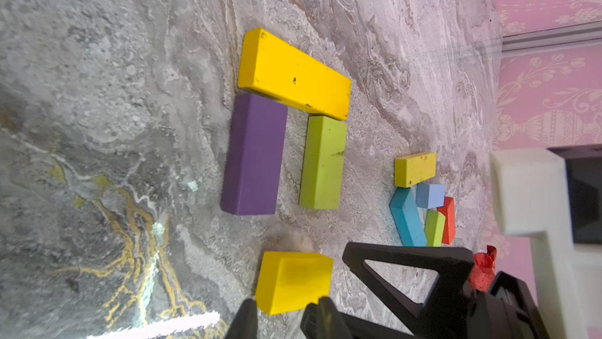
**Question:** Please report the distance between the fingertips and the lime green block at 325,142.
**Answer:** About 116 mm.

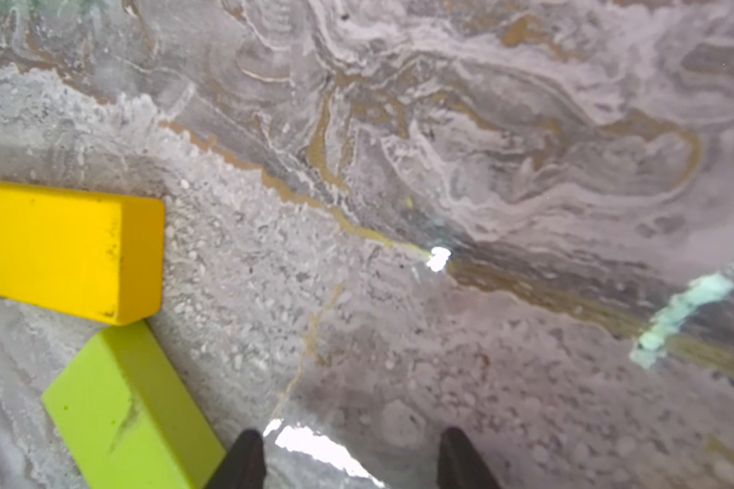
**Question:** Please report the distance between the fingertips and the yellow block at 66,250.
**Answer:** About 85 mm.

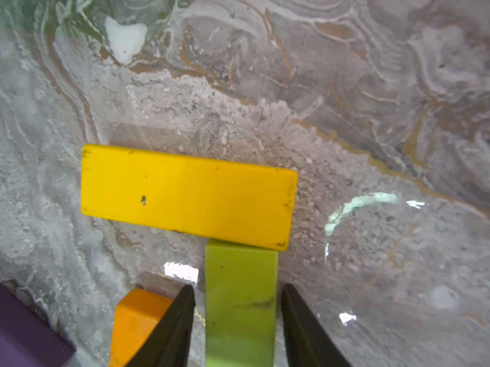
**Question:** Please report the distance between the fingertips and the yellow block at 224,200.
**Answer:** About 46 mm.

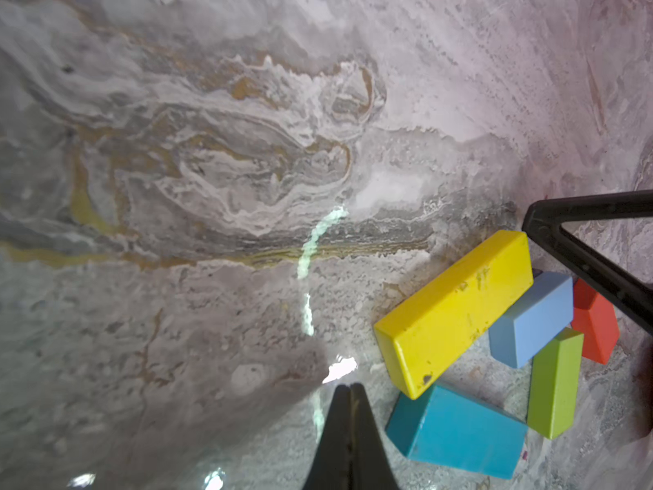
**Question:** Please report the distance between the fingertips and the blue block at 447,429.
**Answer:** About 55 mm.

